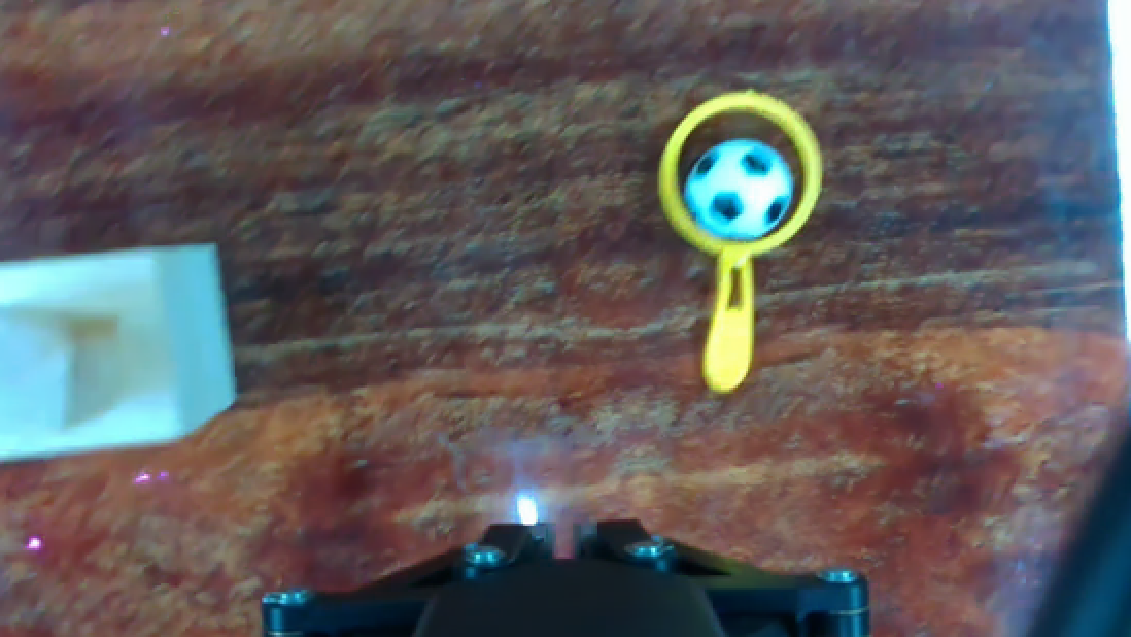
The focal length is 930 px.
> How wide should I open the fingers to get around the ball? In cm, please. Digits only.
3.9
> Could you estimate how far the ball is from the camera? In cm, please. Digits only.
34.2
